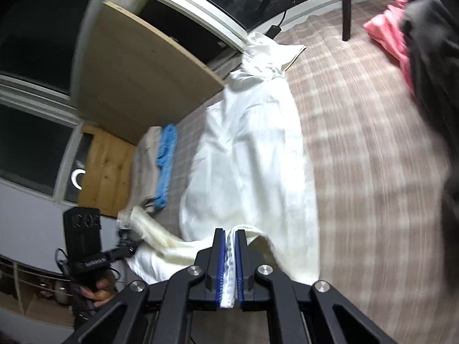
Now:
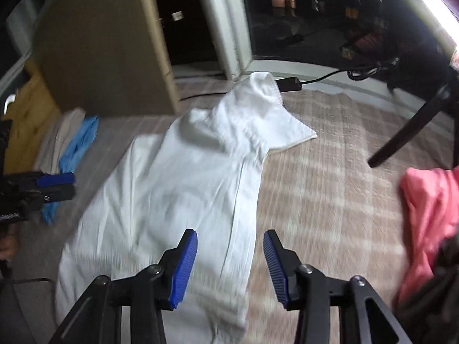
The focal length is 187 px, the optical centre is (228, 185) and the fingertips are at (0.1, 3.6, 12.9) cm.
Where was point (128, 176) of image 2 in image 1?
[215, 127]
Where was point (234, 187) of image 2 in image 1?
[274, 91]
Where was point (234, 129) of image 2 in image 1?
[258, 68]
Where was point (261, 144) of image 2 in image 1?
[276, 66]
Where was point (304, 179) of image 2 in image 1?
[309, 69]
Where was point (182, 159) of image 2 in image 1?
[241, 99]
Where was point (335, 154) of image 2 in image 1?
[321, 48]
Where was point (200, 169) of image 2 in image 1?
[252, 95]
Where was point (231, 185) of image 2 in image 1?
[272, 91]
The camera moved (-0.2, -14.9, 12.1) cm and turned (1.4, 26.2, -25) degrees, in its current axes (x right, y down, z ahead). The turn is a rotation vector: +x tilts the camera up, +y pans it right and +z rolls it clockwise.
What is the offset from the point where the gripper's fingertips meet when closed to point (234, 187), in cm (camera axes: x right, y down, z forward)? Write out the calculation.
Match in image 1: (274, 91)
Lens distortion: too large to triangulate
Depth ≈ 21.4 cm
Right of the camera = (x - centre x) × depth / focal length = (234 - 228) × 21.4 / 187 = 0.7 cm
Down from the camera = (y - centre y) × depth / focal length = (187 - 185) × 21.4 / 187 = 0.2 cm
From the fingertips = (right, down, depth) - fingertips = (0.7, 0.2, 21.4) - (0.1, 3.6, 12.9) = (0.6, -3.4, 8.5) cm
Would closing now pinch that exact spot? no
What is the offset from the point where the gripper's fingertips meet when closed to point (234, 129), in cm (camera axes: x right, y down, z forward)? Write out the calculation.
Match in image 1: (258, 68)
Lens distortion: too large to triangulate
Depth ≈ 24.0 cm
Right of the camera ≈ 0.8 cm
Down from the camera ≈ -7.4 cm
From the fingertips = (right, down, depth) - fingertips = (0.8, -7.4, 24.0) - (0.1, 3.6, 12.9) = (0.7, -11.0, 11.1) cm
Would closing now pinch that exact spot? no
